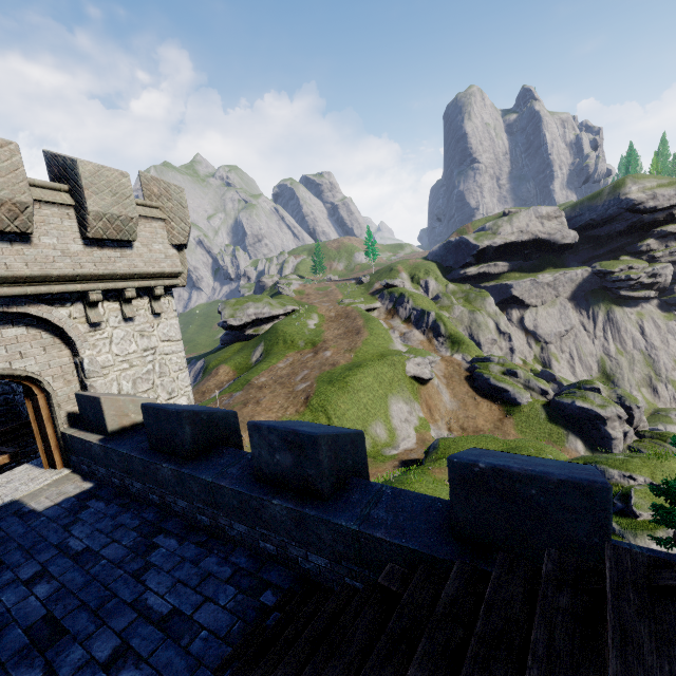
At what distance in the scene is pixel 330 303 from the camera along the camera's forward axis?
60.8 metres

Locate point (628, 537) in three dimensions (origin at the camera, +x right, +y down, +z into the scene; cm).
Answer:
(1377, 942, 1599)

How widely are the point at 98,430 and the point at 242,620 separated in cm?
603

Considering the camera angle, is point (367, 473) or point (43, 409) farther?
point (43, 409)

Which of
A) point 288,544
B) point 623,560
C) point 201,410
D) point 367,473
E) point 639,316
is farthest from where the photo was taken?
point 639,316

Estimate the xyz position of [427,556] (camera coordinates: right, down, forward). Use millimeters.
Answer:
(941, 2299, 3562)

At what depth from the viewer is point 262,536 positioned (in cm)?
501

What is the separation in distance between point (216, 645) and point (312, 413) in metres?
28.5

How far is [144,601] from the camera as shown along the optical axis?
4.61 metres

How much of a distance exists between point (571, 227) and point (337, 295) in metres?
49.6

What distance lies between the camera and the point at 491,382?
3800 centimetres

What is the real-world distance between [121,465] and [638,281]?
81874mm

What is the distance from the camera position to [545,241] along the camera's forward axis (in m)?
65.0

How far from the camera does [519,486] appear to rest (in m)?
3.20

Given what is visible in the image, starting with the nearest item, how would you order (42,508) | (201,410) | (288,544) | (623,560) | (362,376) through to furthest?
(623,560) → (288,544) → (201,410) → (42,508) → (362,376)

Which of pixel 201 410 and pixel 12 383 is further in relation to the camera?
pixel 12 383

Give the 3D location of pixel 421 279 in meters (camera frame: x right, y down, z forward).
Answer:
(17.05, -11.90, 68.62)

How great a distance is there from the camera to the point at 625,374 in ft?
196

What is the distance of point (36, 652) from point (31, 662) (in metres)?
0.12

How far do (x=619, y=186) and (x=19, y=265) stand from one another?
8612 cm

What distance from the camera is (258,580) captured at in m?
4.73

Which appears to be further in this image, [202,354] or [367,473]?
[202,354]

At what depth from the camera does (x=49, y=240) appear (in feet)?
26.0
